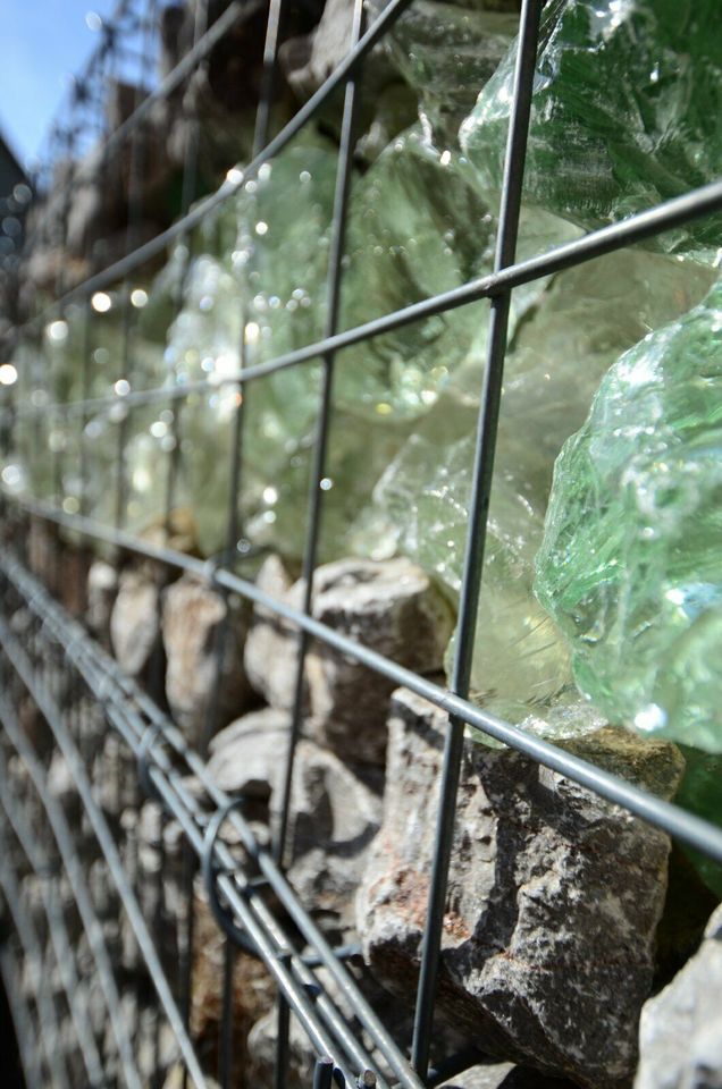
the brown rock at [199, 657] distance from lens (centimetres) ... 55.7
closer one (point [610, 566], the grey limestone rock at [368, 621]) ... point [610, 566]
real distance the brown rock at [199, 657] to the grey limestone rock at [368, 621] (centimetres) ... 18.9
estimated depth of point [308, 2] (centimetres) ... 48.7
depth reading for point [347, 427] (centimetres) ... 48.6
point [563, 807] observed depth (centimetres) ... 30.0
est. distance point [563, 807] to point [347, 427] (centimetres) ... 23.4
